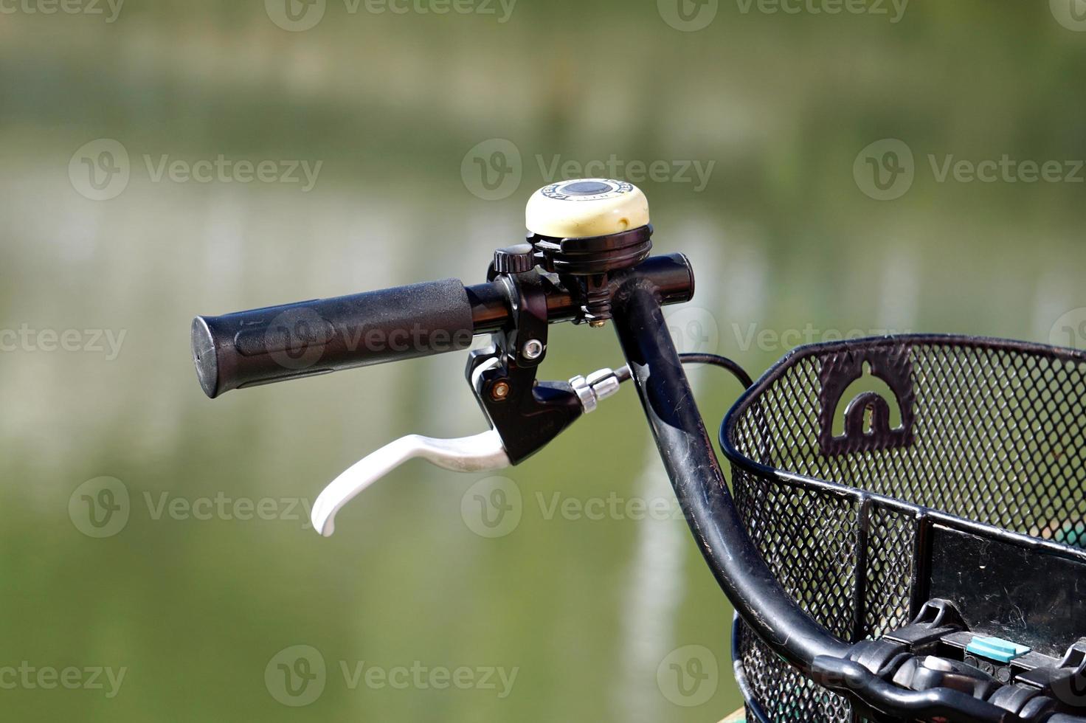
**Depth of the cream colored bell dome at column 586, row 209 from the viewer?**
About 66.4 centimetres

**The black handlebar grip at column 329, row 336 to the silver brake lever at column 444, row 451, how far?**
About 8.8 centimetres

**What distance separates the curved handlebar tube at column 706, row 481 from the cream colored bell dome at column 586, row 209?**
About 12.9 centimetres

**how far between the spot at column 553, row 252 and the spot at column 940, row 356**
About 32.9 centimetres

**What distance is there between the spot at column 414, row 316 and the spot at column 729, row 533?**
About 16.1 centimetres

